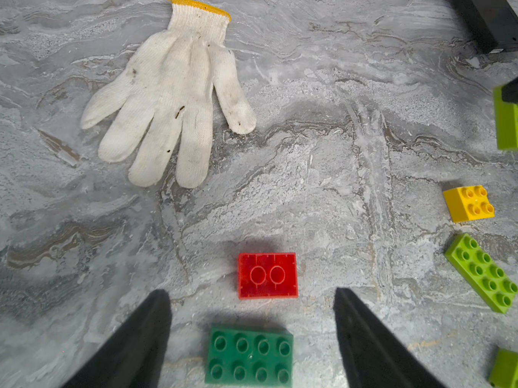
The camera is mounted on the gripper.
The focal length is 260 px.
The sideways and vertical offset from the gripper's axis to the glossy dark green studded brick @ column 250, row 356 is 3 mm left and 118 mm down.
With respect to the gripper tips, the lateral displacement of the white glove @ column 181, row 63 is 77 mm left.
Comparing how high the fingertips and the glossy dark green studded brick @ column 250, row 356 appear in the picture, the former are higher.
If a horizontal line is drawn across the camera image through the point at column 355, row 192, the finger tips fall below it.
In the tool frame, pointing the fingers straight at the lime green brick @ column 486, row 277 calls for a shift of 222 mm right and 116 mm down.
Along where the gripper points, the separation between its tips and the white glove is 226 mm.
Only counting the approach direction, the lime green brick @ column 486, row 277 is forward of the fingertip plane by 107 mm.
